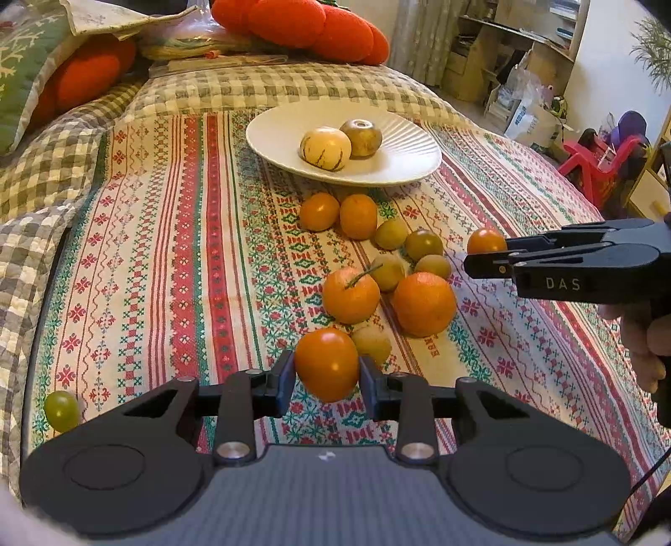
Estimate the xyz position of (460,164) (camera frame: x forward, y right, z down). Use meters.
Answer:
(0.392, 0.192, -0.174)

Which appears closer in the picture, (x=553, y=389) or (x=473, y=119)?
(x=553, y=389)

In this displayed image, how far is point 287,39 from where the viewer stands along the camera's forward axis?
0.398 m

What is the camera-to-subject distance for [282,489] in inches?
1.93

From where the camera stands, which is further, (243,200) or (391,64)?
(391,64)

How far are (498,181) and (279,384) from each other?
0.426 m

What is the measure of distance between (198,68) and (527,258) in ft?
1.777

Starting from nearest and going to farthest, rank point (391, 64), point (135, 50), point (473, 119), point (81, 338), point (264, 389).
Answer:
point (264, 389) → point (81, 338) → point (135, 50) → point (473, 119) → point (391, 64)

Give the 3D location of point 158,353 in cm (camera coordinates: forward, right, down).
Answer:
(18.1, -11.0, 4.4)

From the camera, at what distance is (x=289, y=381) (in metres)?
0.123

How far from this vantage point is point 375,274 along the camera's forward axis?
0.720ft

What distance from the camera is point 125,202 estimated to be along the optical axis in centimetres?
27.5

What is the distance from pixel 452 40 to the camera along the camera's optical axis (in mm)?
1817

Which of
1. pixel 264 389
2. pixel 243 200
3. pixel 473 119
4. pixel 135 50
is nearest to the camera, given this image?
pixel 264 389

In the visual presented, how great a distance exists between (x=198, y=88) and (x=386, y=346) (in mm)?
392

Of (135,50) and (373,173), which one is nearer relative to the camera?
(373,173)

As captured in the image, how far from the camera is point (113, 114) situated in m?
0.362

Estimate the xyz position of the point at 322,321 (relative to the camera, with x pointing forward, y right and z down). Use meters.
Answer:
(0.210, -0.002, 0.023)

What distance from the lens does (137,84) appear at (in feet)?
1.492

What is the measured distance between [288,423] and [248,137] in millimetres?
260

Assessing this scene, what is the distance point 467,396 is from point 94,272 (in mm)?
281

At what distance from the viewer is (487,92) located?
2.015 m

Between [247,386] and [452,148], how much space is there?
46.8 centimetres
